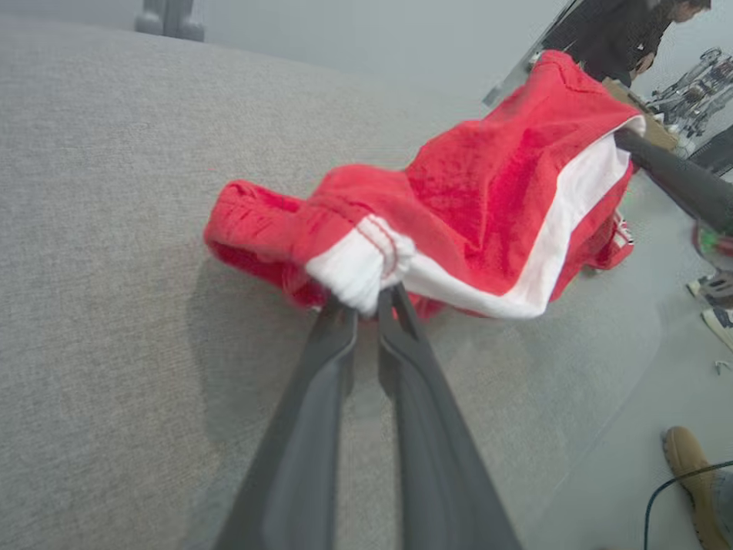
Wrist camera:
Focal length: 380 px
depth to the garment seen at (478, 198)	21.0 cm
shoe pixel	(684, 450)
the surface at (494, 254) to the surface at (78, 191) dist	22.7 cm
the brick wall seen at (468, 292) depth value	no brick wall visible
